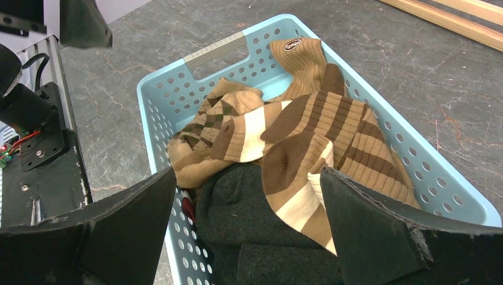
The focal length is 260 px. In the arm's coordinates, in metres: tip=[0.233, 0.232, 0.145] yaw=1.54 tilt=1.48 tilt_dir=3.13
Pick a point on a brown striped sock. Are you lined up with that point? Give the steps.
Brown striped sock: pixel (298, 53)
Going straight down, the gripper lands at: (268, 217)
Error right in the image ≈ 0.044 m
Error up in the image ≈ 0.176 m
Image right, in the arm's axes = (cos(yaw), sin(yaw)) = (cos(1.54), sin(1.54)) = (0.031, 1.000)
Image up, in the arm's axes = (-sin(yaw), cos(yaw)) = (-1.000, 0.031)
Move = error right × image right + error up × image up = 0.044 × (0.031, 1.000) + 0.176 × (-1.000, 0.031) = (-0.175, 0.049) m
New position = tip + move = (0.233, 0.232) + (-0.175, 0.049) = (0.058, 0.281) m
Length of the move = √((-0.175)² + 0.049²) = 0.182 m
Lined up (within 0.02 m)? 0.182 ≥ 0.02, so no
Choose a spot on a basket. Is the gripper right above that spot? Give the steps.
Basket: pixel (172, 93)
Going straight down, the gripper lands at: (268, 217)
Error right in the image ≈ -0.118 m
Error up in the image ≈ 0.167 m
Image right, in the arm's axes = (cos(yaw), sin(yaw)) = (cos(1.54), sin(1.54)) = (0.031, 1.000)
Image up, in the arm's axes = (-sin(yaw), cos(yaw)) = (-1.000, 0.031)
Move = error right × image right + error up × image up = -0.118 × (0.031, 1.000) + 0.167 × (-1.000, 0.031) = (-0.171, -0.113) m
New position = tip + move = (0.233, 0.232) + (-0.171, -0.113) = (0.062, 0.119) m
Length of the move = √((-0.171)² + (-0.113)²) = 0.205 m
Lined up (within 0.02 m)? 0.205 ≥ 0.02, so no
